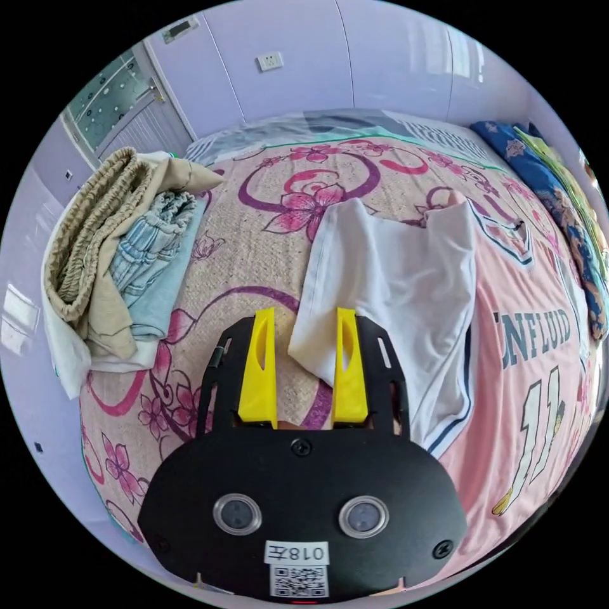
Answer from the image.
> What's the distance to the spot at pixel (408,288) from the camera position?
7.7 inches
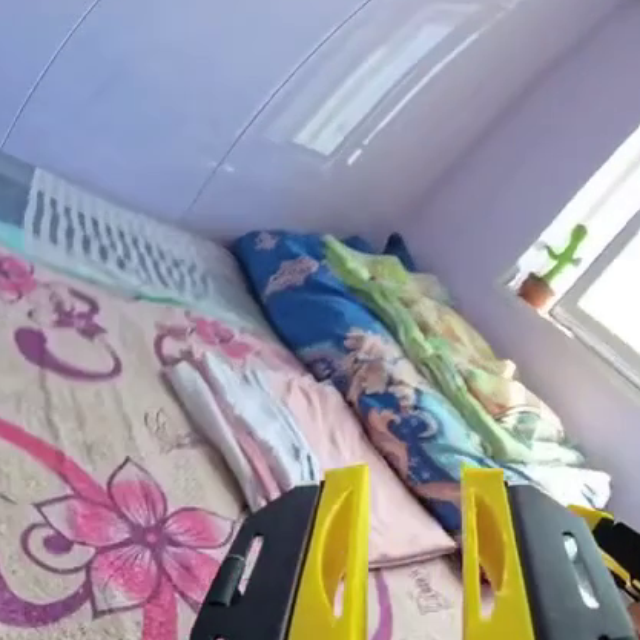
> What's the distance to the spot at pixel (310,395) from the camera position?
33.3 inches
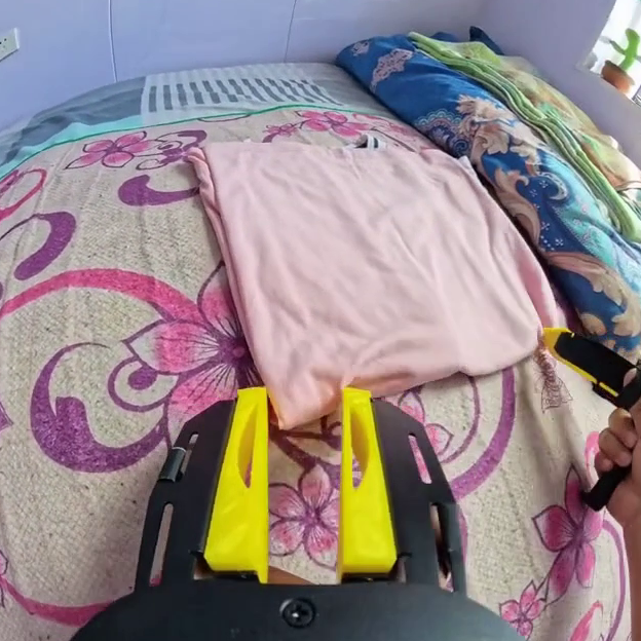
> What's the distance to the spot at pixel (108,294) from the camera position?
8.8 inches
